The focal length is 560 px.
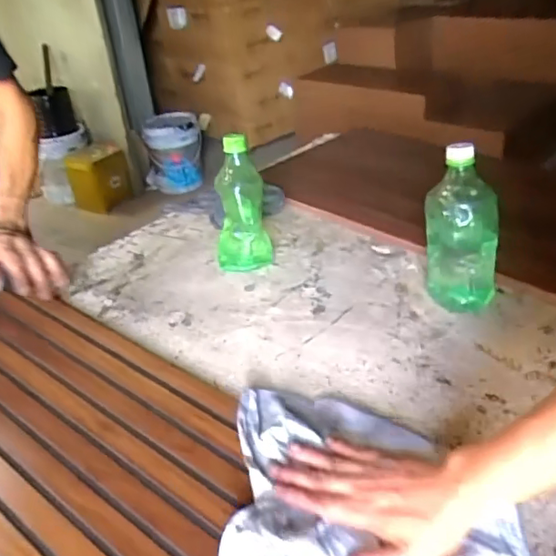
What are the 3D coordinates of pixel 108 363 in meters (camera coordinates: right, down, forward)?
(-0.198, 0.100, 0.654)

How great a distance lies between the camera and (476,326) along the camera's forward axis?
27.18 inches

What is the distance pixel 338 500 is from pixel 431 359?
0.786 feet

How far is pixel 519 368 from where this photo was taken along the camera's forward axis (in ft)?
2.070

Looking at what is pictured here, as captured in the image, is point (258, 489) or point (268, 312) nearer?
point (258, 489)

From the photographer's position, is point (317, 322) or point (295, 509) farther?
point (317, 322)

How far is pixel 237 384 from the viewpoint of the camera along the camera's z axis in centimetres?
64.0

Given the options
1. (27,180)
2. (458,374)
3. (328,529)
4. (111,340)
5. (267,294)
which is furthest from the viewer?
(27,180)

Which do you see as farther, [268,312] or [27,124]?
[27,124]

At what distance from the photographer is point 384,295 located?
0.757m

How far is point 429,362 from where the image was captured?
2.106 feet

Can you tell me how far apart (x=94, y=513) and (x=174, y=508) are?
70 mm

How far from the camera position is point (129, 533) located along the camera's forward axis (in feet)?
1.535

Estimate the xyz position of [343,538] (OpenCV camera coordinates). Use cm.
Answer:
(5.2, 20.7, 44.9)

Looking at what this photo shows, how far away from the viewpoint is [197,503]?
493mm

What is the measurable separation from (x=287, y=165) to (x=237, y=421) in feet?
2.405

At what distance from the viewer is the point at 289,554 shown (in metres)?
0.429

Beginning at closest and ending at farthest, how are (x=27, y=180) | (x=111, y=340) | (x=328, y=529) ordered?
(x=328, y=529) → (x=111, y=340) → (x=27, y=180)

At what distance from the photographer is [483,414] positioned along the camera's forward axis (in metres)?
0.577

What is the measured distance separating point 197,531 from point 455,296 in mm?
420

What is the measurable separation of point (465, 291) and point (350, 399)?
0.224 m

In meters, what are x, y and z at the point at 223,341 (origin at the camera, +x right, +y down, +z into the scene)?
(-0.069, 0.080, 0.704)

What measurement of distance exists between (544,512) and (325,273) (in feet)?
1.393
